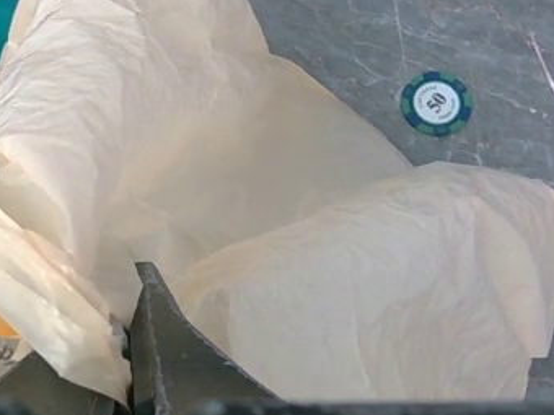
> Camera-to-point [403, 168] range, in mm? Digits only.
423
> What depth would a depth sensor at the camera report for point [219, 384], in mm? Digits only.
83
> Depth reading at point [538, 4], in mm? Digits only.
464
